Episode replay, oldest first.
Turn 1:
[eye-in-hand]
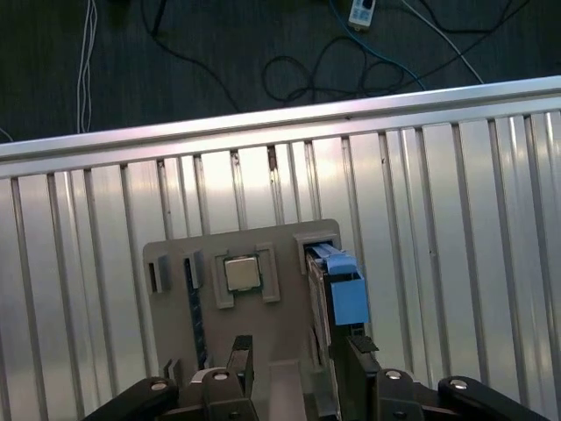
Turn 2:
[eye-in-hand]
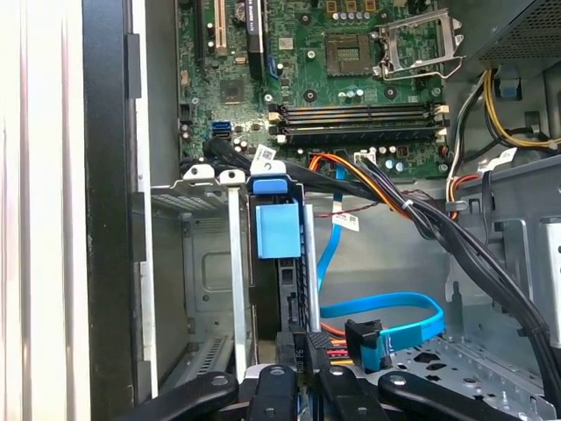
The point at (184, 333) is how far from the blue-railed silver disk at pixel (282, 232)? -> 17 centimeters
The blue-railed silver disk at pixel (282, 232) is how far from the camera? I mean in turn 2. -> 17 centimeters
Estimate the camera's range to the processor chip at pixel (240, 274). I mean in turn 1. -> 35 centimeters
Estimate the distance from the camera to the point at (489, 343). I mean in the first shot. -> 37 centimeters
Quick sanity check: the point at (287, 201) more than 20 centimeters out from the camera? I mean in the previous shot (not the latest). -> yes
